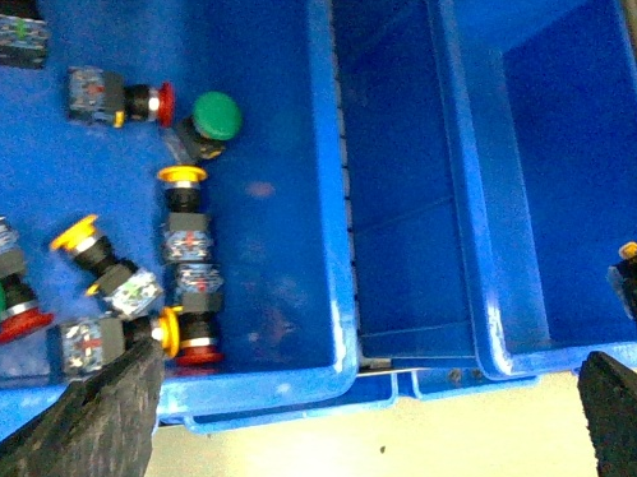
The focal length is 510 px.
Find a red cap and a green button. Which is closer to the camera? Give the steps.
Red cap: pixel (19, 325), depth ≈ 30.9 cm
Green button: pixel (217, 115), depth ≈ 38.6 cm
Compare the depths: 30.9 < 38.6
Closer to the camera: red cap
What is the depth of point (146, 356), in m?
0.09
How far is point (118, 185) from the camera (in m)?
0.40
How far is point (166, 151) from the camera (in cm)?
42.9
